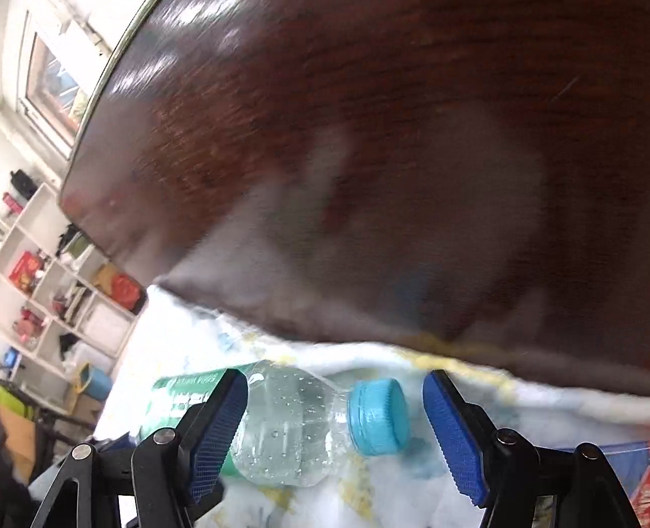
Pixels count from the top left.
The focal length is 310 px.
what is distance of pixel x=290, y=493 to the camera I'd say 0.114 metres.
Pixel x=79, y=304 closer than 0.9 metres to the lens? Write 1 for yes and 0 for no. 0
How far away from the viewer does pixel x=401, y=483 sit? It's about 0.096 metres away.
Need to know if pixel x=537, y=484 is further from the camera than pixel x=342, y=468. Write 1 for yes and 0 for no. 0
